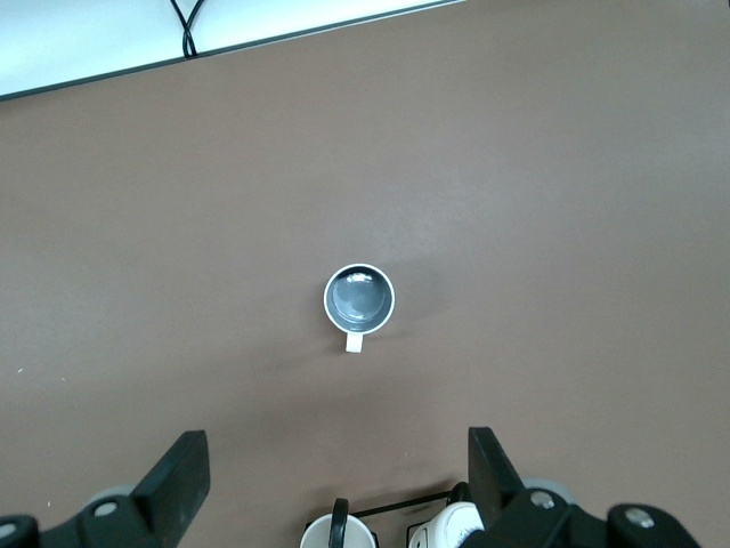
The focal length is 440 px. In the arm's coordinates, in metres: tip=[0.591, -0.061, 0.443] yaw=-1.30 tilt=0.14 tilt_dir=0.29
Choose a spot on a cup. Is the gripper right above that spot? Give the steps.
Cup: at (358, 291)
Spot straight below the gripper: (357, 332)
Error right in the image ≈ 0.001 m
Error up in the image ≈ 0.046 m
Image right, in the arm's axes = (cos(yaw), sin(yaw)) = (cos(-1.30), sin(-1.30)) = (0.267, -0.964)
Image up, in the arm's axes = (-sin(yaw), cos(yaw)) = (0.964, 0.267)
Move = error right × image right + error up × image up = 0.001 × (0.267, -0.964) + 0.046 × (0.964, 0.267) = (0.045, 0.011) m
Target = tip + move = (0.591, -0.061) + (0.045, 0.011) = (0.636, -0.050) m
Length of the move = √(0.045² + 0.011²) = 0.046 m
Lined up (within 0.02 m)? 0.046 ≥ 0.02, so no
